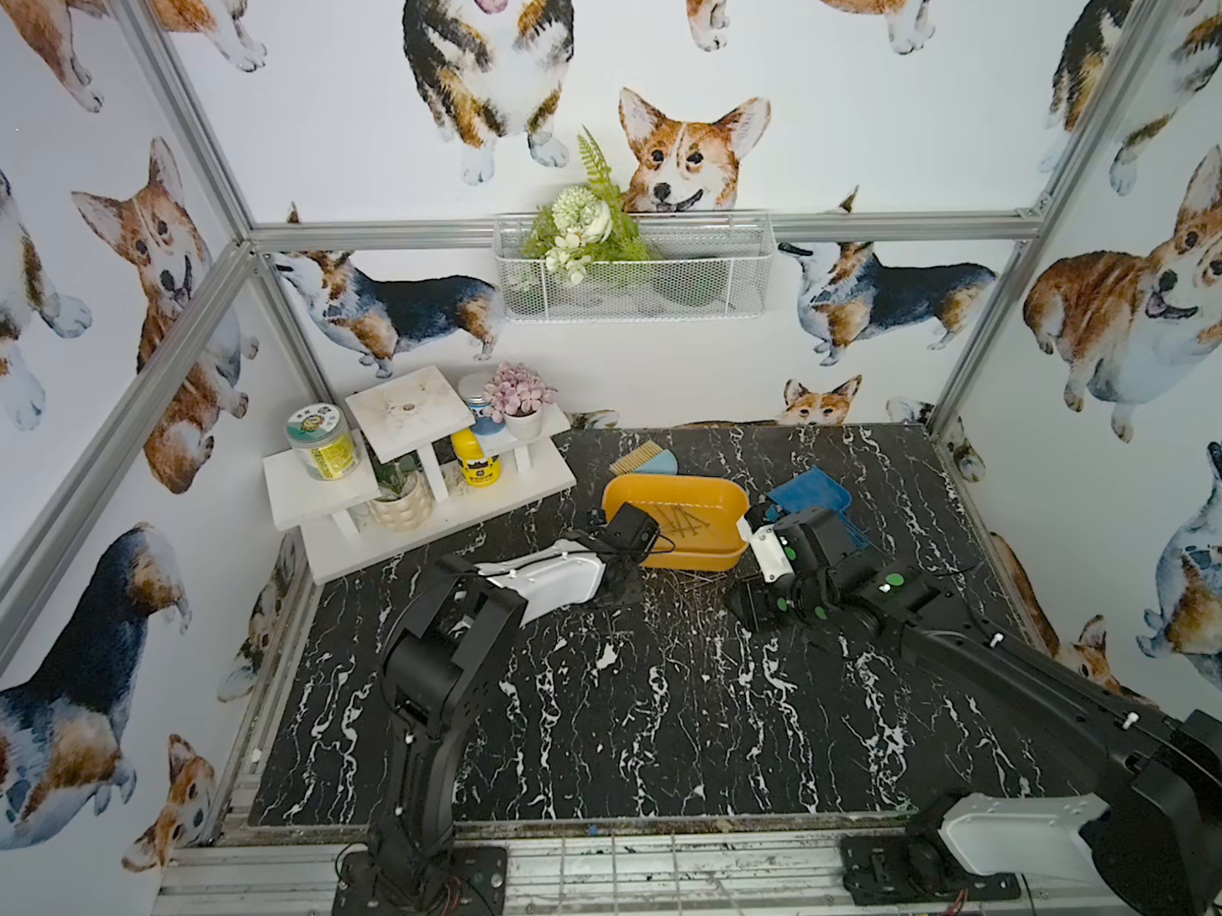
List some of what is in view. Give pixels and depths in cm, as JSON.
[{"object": "artificial green white flower bouquet", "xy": [586, 222], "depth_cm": 79.2}, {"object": "yellow bottle with blue cap", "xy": [480, 470], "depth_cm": 109.6}, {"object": "white tiered display shelf", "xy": [437, 472], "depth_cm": 105.8}, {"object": "pink flowers in white pot", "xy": [515, 397], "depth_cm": 93.1}, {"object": "small green plant woven pot", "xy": [403, 499], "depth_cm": 102.8}]
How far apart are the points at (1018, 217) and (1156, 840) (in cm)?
86.8
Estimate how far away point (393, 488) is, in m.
1.065
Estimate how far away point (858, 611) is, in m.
0.580
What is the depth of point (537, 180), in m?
0.886
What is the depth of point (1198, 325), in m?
0.730
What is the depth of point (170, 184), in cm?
79.6
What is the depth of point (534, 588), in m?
0.596
